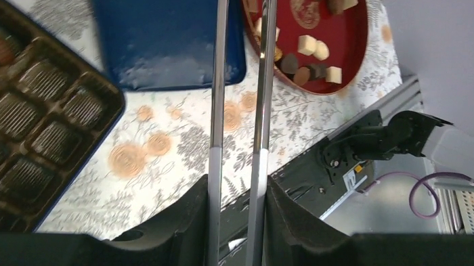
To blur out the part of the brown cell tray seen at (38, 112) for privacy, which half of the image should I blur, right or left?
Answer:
Left.
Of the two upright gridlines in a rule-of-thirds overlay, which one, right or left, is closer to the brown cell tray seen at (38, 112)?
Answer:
Left.
